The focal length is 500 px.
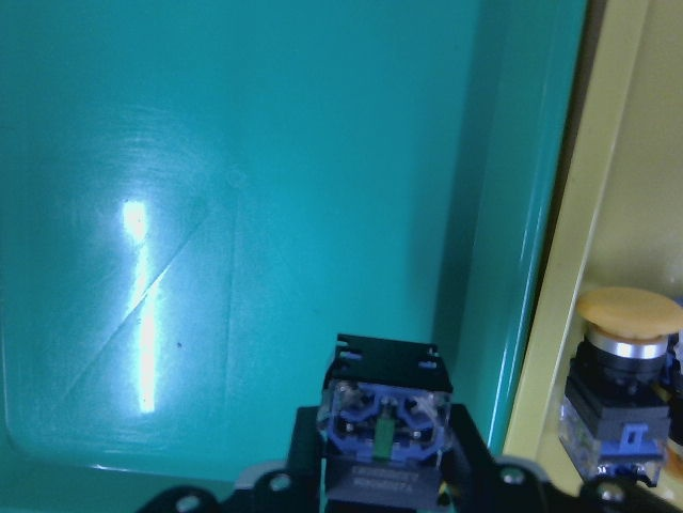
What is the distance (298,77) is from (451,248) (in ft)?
0.32

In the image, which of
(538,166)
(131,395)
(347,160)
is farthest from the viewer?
(131,395)

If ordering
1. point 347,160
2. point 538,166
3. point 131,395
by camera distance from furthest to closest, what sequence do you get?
point 131,395, point 347,160, point 538,166

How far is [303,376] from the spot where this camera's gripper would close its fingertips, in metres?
0.08

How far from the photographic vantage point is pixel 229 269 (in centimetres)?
22.1

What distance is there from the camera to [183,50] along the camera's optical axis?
203mm

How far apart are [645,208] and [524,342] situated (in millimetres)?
80

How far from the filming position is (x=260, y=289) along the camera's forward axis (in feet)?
0.73

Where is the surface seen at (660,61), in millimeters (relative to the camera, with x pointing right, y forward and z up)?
(129, 200, 79)

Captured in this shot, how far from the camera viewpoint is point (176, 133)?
210 mm

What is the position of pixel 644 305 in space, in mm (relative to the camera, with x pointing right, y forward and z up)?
(116, 191, -19)

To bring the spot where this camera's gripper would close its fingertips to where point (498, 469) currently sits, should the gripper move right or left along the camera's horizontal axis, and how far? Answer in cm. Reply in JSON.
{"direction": "right", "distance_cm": 2.4}

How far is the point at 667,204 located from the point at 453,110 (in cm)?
10.1

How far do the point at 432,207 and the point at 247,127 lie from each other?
8.6 cm

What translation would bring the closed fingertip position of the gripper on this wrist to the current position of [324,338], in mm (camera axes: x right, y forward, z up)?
(-20, 67, 20)

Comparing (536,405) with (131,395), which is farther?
(131,395)

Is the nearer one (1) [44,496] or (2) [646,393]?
(2) [646,393]

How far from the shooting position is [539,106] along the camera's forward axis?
0.612 ft

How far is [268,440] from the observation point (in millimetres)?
238

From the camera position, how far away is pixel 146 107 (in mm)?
207

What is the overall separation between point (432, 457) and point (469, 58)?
154 millimetres

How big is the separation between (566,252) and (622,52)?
0.07 metres

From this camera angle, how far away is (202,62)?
20.4cm

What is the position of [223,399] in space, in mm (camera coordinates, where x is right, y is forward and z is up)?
(-57, 234, -67)

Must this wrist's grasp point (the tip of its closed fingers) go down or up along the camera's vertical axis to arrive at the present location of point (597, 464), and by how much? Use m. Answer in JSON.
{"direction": "down", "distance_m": 0.027}

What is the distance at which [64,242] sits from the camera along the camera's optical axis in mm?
219
